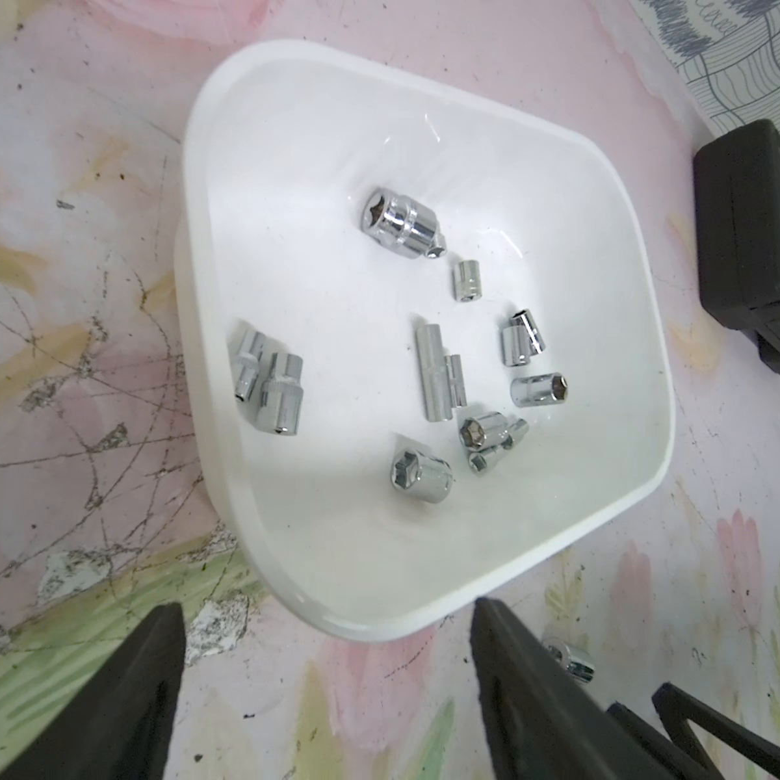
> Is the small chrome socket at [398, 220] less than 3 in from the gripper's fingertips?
nope
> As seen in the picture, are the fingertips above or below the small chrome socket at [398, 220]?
below
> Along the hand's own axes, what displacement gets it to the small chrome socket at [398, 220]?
1.3 in right, then 2.3 in up, then 6.1 in forward
